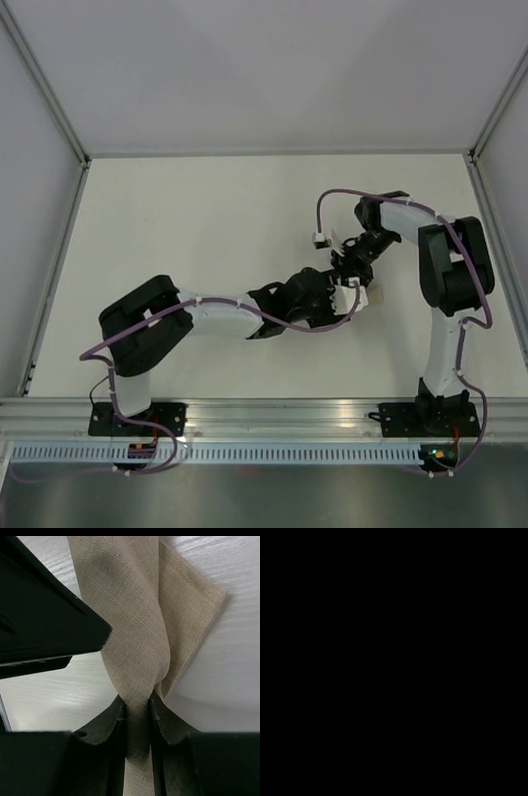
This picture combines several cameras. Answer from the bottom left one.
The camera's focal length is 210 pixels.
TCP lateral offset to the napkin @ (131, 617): Left: 0.3 centimetres
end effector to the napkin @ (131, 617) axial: 1.2 centimetres
